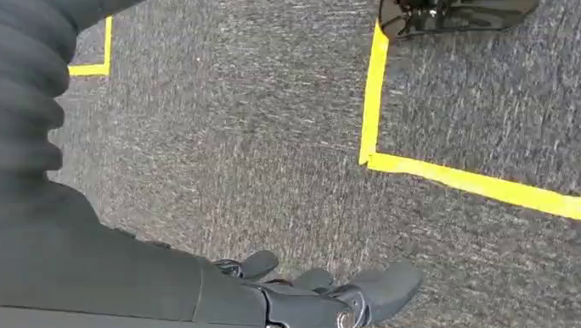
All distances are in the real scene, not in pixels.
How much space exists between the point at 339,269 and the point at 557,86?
349mm

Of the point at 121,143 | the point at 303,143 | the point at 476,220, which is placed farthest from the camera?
the point at 121,143

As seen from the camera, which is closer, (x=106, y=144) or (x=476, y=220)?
(x=476, y=220)

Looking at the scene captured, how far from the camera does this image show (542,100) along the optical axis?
37.0 cm

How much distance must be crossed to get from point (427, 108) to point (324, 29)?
19.7 cm

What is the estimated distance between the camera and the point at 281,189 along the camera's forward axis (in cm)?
59.4

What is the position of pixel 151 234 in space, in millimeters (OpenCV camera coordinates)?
(-311, 159, 835)

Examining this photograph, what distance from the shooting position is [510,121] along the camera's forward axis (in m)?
0.388

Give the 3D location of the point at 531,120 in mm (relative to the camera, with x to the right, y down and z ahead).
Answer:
(255, -46, 376)

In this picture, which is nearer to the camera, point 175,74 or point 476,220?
point 476,220

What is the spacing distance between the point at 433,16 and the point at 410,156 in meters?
0.165

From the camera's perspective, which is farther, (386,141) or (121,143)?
(121,143)

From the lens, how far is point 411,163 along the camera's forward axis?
1.502 ft

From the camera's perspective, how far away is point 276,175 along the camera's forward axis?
1.969 feet

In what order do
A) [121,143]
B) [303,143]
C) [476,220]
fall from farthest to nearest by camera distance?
[121,143] → [303,143] → [476,220]

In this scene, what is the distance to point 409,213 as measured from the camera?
0.460 metres

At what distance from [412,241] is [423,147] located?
11.9cm

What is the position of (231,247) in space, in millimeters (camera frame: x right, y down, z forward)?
(-107, 154, 672)

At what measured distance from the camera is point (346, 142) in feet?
1.697

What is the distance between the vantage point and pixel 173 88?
0.769 metres

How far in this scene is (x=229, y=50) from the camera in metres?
0.663

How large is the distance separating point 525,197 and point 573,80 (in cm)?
12.6

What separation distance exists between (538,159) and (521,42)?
12.6 cm
